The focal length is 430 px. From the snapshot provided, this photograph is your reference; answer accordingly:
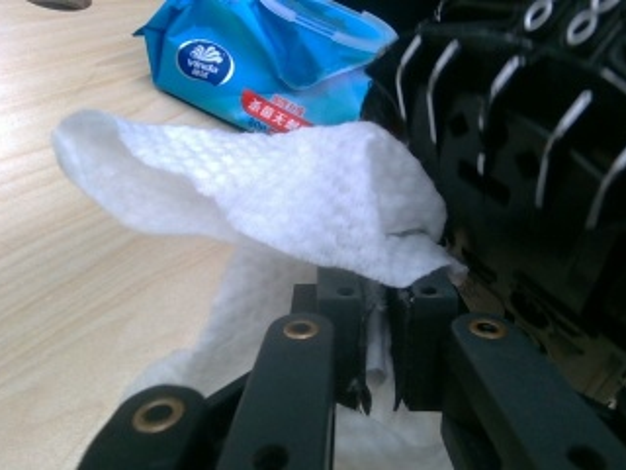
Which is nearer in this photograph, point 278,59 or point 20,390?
point 20,390

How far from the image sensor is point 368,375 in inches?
3.36

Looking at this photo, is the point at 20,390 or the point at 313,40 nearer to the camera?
the point at 20,390

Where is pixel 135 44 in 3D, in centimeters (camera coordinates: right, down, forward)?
(-13.5, -14.6, 32.8)

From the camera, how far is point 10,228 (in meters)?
0.199

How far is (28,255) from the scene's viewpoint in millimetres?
193

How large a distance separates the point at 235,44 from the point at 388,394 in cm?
25.4

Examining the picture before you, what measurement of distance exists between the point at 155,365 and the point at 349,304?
121 millimetres

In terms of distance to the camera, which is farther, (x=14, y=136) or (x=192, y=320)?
(x=14, y=136)

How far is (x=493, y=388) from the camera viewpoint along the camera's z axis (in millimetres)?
55

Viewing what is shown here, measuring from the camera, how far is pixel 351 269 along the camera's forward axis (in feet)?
0.298

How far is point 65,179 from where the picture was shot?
22.6 centimetres

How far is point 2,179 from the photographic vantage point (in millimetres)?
215

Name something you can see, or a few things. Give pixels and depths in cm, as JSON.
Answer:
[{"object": "white textured wet wipe", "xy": [306, 196], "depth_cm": 9.6}]

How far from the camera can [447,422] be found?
0.073 m

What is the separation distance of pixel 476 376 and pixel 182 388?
42mm

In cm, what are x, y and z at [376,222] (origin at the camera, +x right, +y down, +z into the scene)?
(1.4, -0.3, 9.0)

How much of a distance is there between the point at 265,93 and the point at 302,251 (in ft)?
0.695
